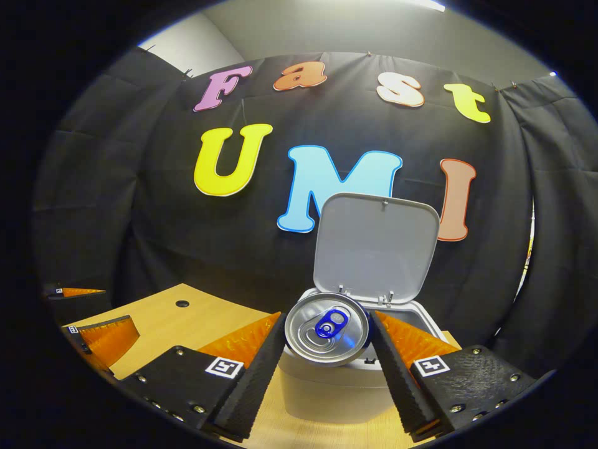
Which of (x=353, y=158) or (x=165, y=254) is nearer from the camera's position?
(x=353, y=158)

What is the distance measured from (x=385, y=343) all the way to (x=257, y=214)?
56.3cm

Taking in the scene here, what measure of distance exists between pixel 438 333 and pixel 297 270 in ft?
1.490

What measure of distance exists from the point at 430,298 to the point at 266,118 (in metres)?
0.895

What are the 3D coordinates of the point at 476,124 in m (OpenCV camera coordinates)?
(0.619, -0.433, 0.411)

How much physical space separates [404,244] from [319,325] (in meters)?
0.224

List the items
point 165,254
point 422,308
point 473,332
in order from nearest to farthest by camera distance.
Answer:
point 422,308
point 473,332
point 165,254

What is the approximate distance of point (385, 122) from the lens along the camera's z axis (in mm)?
505

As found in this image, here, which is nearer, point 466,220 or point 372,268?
point 372,268

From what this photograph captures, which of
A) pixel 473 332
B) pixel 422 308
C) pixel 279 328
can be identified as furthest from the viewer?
pixel 473 332

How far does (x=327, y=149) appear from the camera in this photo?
0.546 metres

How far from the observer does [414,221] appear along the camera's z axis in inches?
10.22

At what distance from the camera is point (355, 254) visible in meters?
0.300

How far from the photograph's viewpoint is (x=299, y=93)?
0.577 m

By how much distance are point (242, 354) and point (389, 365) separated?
0.075 meters

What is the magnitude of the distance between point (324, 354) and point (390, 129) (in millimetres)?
643

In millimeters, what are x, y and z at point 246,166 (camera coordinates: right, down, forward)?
(-171, -208, 600)

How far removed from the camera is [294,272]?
591mm

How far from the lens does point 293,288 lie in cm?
59.7

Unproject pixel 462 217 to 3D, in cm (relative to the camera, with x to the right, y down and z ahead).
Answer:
(50.6, -3.1, 46.7)

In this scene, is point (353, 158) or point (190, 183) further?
point (190, 183)

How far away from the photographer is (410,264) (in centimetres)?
27.7

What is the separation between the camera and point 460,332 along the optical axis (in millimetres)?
463
